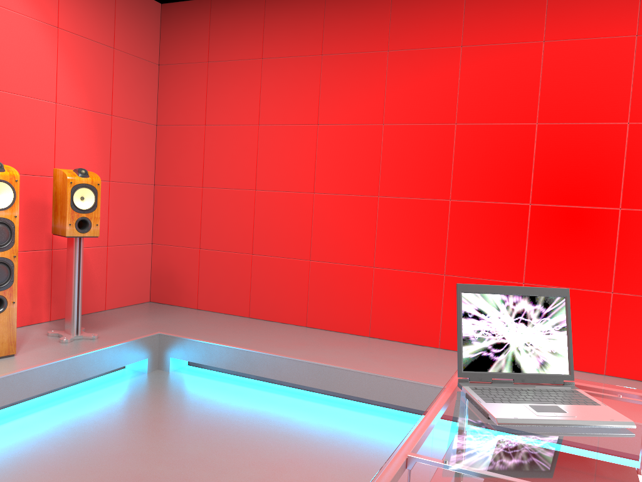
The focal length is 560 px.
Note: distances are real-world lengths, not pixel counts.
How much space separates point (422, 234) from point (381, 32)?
55.8 inches

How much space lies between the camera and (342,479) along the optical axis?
2394 millimetres

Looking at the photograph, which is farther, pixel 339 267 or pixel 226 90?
pixel 226 90

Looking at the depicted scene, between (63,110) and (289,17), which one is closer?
(63,110)

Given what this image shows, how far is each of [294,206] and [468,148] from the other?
1328 millimetres

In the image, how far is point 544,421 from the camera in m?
1.29

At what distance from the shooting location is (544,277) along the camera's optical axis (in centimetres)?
346

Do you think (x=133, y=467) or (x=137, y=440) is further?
(x=137, y=440)

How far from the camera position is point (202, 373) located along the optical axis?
372 centimetres

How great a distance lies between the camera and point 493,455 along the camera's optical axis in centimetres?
113

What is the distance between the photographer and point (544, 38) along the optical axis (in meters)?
3.41

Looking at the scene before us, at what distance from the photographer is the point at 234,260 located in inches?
174

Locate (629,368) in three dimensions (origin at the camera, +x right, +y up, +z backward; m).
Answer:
(1.82, -0.75, -3.29)

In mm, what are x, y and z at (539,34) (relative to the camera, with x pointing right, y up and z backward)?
(1345, 1272, -3423)

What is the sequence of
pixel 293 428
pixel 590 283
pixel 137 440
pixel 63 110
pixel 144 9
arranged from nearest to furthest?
pixel 137 440, pixel 293 428, pixel 590 283, pixel 63 110, pixel 144 9

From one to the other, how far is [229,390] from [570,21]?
10.00 ft

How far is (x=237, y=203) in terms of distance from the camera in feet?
14.4

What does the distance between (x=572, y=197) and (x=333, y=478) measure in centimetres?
219

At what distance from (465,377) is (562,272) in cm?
218

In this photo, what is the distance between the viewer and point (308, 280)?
414 cm

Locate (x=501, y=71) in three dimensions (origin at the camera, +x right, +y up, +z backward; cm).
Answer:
(114, 107, -352)

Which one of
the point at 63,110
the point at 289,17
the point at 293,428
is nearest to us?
the point at 293,428

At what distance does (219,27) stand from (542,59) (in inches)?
95.9
